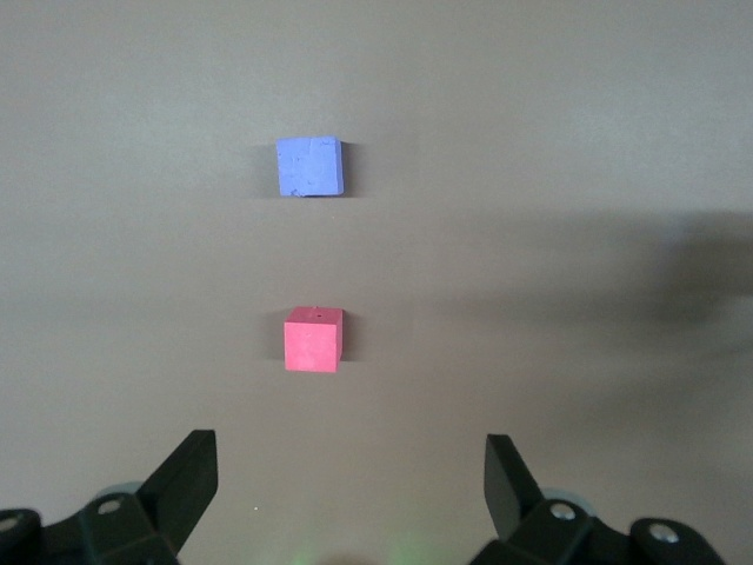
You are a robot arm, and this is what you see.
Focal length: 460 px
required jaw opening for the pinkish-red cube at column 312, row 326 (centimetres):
6.5
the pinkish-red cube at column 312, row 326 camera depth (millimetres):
518
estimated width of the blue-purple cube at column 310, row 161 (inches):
2.6
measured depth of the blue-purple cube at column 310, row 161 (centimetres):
47.5
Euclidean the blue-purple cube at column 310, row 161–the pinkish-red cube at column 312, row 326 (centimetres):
18.1
